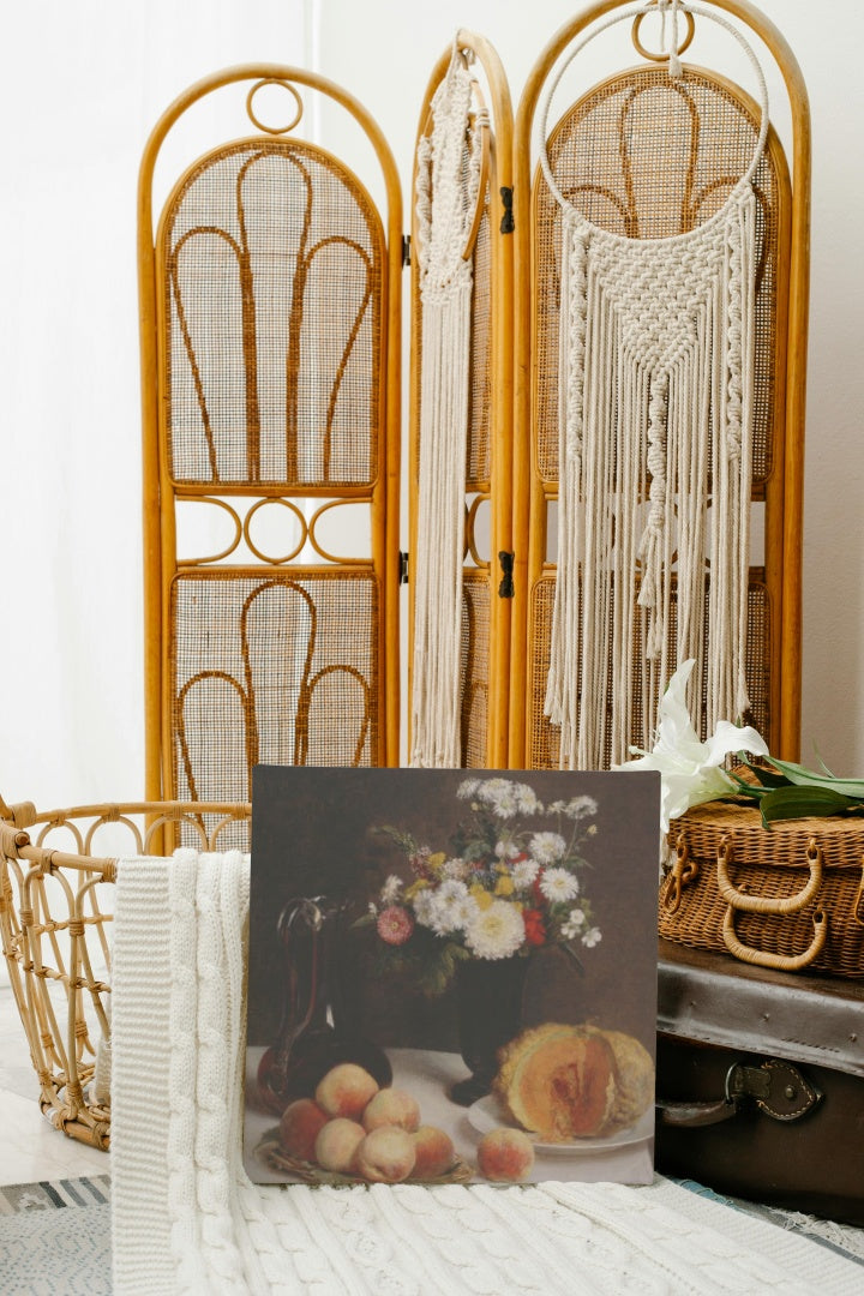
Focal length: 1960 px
the arched rattan frame at (262, 489) width, estimated: 0.41 metres
length (the suitcase latch): 0.11 metres
the rattan folding screen at (268, 449) depth (from camera): 3.21 metres
shallower of the suitcase latch and the arched rattan frame at (262, 489): the suitcase latch
